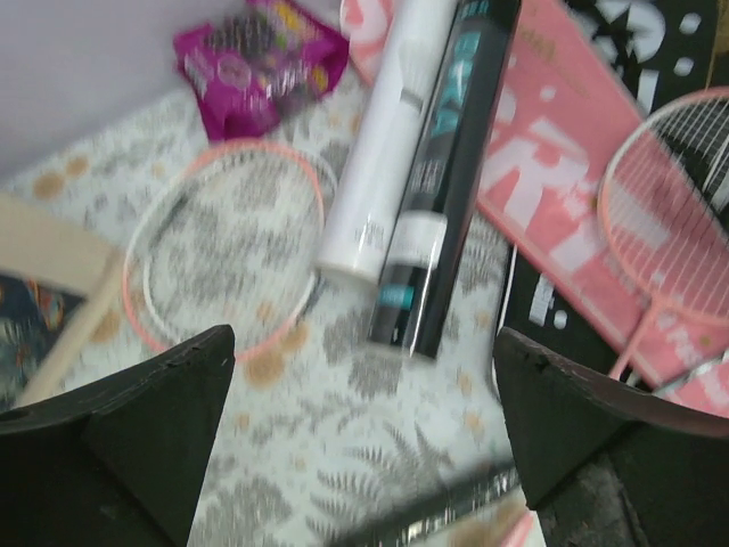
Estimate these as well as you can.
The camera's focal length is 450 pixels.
**Question:** Suppose the image is mirrored so that its left and right trade places. Is the pink-rimmed racket then on the left or right side?
**Answer:** right

**Question:** After a quarter turn clockwise of the image, which of the purple snack packet at [256, 64] or the black tube at [443, 194] lies closer to the right edge?
**Answer:** the purple snack packet

**Question:** A lid slides in horizontally and hides the pink-rimmed racket only after hiding the black tube at [443, 194]. From which side of the image does it enter: left or right?
**Answer:** right

**Question:** Camera's view: is rightward or leftward the way to push the purple snack packet at [256, 64] so it ends up touching the white tube at [382, 149]?
**Answer:** rightward

